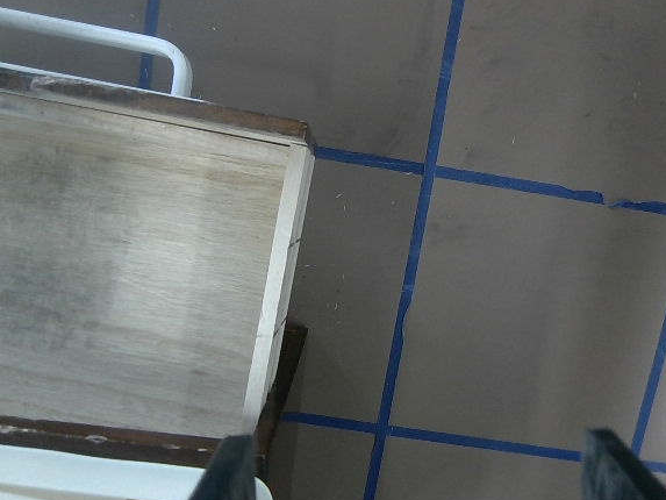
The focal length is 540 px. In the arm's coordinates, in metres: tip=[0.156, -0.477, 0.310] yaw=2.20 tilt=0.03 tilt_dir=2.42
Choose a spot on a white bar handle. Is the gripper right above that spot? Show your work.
White bar handle: at (16, 19)
Going straight down, the gripper lands at: (379, 278)
Gap right in the image ≈ -0.205 m
Gap up in the image ≈ 0.177 m
Image right, in the arm's axes = (cos(yaw), sin(yaw)) = (cos(2.20), sin(2.20)) = (-0.589, 0.808)
Image up, in the arm's axes = (-sin(yaw), cos(yaw)) = (-0.808, -0.589)
Move = gap right × image right + gap up × image up = -0.205 × (-0.589, 0.808) + 0.177 × (-0.808, -0.589) = (-0.022, -0.270) m
New position = tip + move = (0.156, -0.477) + (-0.022, -0.270) = (0.134, -0.747) m
Length of the move = √((-0.022)² + (-0.270)²) = 0.271 m
Lined up (within 0.02 m)? 0.271 ≥ 0.02, so no
